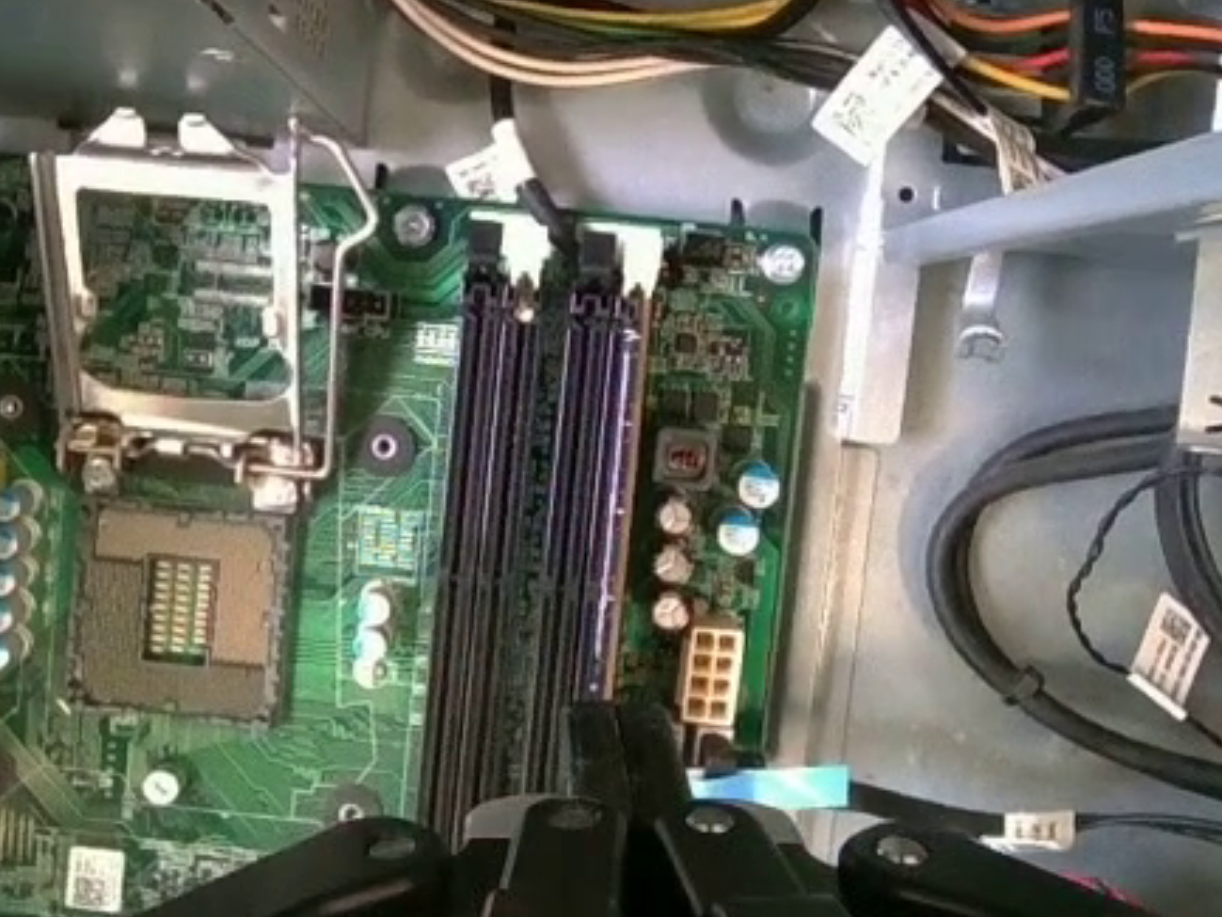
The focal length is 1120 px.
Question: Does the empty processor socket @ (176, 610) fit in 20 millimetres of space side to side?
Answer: no

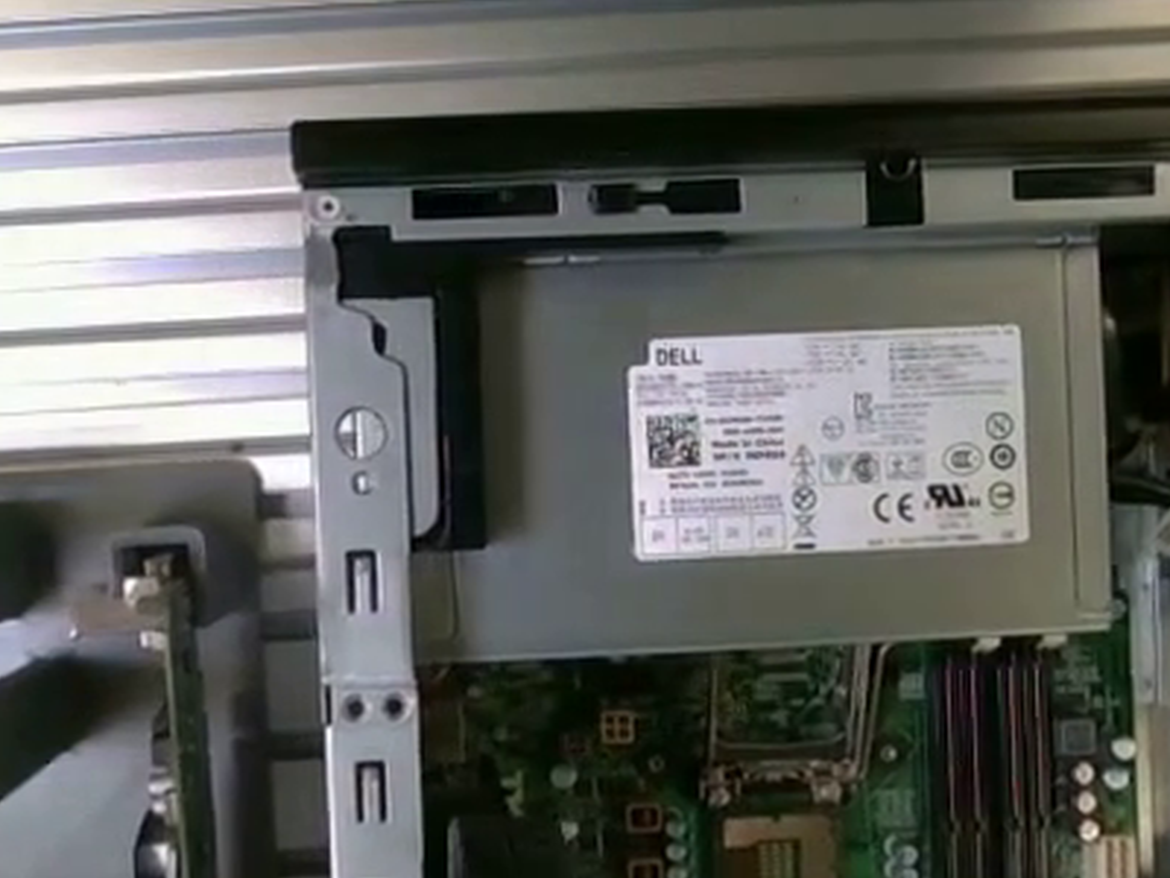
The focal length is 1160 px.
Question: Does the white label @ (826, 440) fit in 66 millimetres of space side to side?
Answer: yes

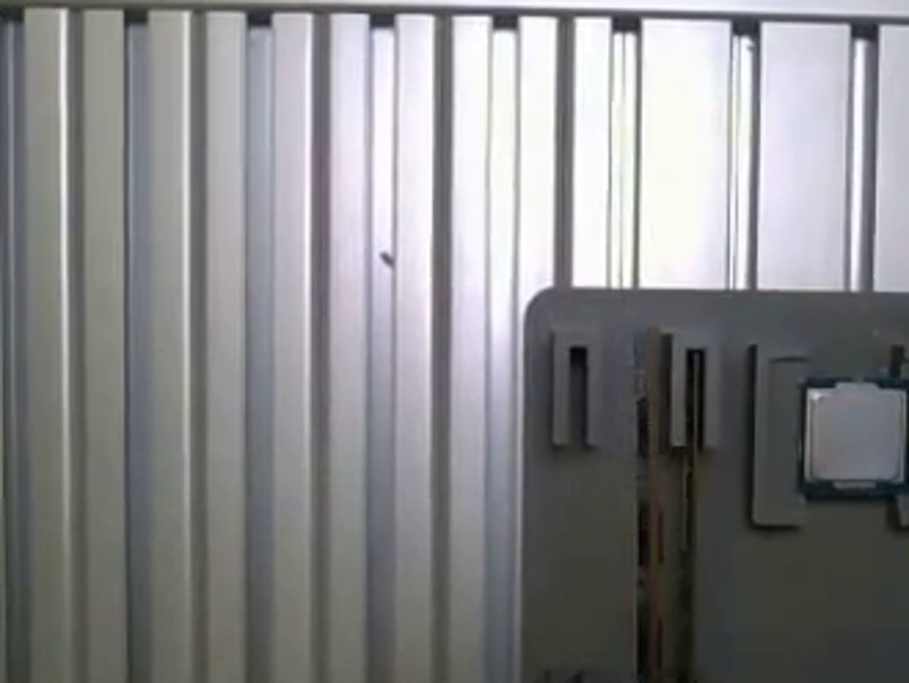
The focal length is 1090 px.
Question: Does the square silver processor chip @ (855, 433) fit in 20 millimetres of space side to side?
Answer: no

